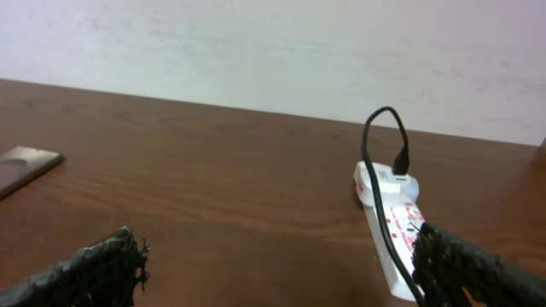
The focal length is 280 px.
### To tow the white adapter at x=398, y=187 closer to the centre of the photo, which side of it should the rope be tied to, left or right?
left

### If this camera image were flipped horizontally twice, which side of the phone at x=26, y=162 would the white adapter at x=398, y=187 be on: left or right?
right

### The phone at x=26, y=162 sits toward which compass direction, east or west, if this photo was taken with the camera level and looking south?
east

